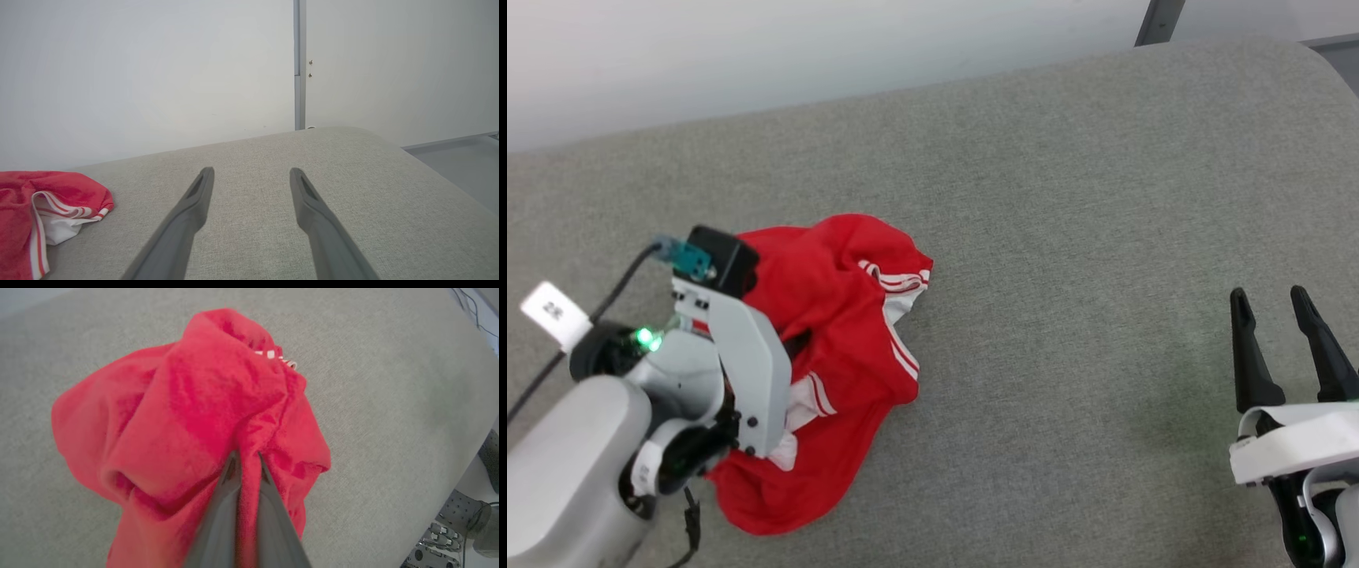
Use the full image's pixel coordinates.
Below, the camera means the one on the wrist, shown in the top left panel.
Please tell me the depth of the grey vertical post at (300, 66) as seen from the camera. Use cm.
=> About 58.3 centimeters from the camera.
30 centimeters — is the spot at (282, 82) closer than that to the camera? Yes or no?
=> No.
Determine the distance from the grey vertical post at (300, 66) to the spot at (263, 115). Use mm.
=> About 181 millimeters, straight-line.
